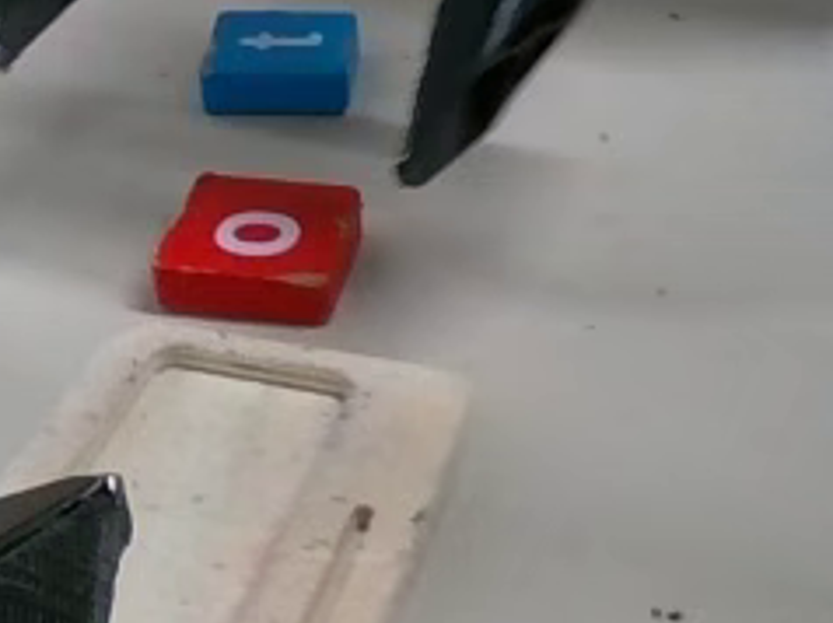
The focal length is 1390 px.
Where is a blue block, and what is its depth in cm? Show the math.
Position in the image: (278, 61)
Edge pixels: (208, 63), (355, 63)
Apparent size = 355 − 208 = 147 px
True size ≈ 3.0 cm
Distance = focal length × true size / apparent size = 1390 × 3.0 / 147 = 28.4 cm
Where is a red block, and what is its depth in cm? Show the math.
Position in the image: (253, 246)
Edge pixels: (164, 241), (355, 258)
Apparent size = √((355 − 164)² + (258 − 241)²) = 192 px
True size ≈ 3.2 cm
Distance = focal length × true size / apparent size = 1390 × 3.2 / 192 = 23.2 cm
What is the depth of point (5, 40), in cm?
22.8
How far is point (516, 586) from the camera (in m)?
0.188
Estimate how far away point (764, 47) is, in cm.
31.2
